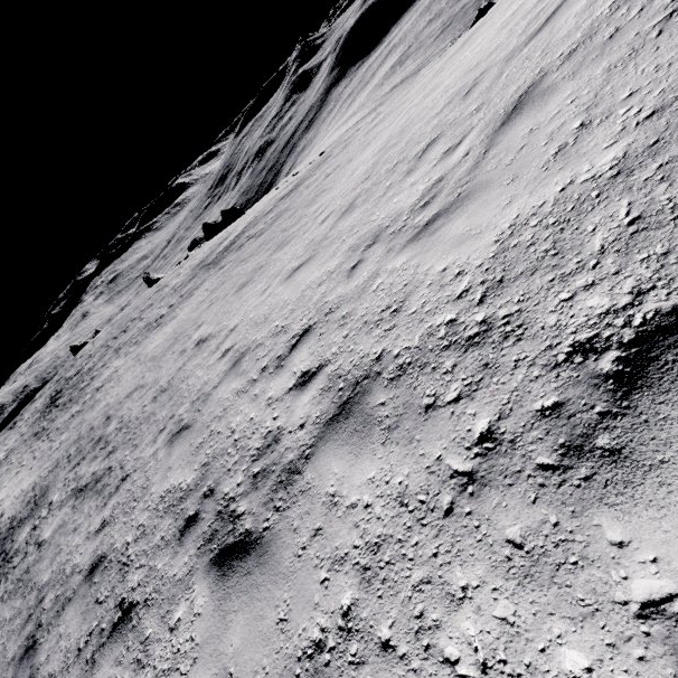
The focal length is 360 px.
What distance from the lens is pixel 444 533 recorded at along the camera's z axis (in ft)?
6.34

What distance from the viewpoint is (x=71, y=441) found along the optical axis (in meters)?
16.7

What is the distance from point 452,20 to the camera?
59.7 meters

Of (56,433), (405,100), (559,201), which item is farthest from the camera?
(56,433)

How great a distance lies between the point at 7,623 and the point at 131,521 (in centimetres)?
535

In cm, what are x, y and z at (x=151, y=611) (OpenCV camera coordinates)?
(-207, 300, 389)

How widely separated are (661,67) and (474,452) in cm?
321

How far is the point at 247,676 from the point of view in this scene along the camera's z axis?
239 centimetres

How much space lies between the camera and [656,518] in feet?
4.41

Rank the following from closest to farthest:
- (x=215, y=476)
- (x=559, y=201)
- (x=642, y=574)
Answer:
(x=642, y=574) → (x=559, y=201) → (x=215, y=476)

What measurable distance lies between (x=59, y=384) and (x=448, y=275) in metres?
48.7

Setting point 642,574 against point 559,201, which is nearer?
point 642,574

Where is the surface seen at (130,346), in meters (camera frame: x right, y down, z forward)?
(-13.34, 0.45, 22.68)

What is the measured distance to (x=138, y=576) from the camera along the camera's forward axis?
4.58 m

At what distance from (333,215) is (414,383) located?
672cm

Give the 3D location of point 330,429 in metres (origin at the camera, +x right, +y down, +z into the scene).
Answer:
(-0.08, 0.84, 3.34)

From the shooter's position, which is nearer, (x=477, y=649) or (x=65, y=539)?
(x=477, y=649)

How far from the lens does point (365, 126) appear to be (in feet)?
54.3

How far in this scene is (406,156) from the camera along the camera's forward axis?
7039 mm

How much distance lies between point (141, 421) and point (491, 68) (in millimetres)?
11396

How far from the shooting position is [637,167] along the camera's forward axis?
2.31 m

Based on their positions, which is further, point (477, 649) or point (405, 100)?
point (405, 100)

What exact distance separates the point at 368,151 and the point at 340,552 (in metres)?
11.2
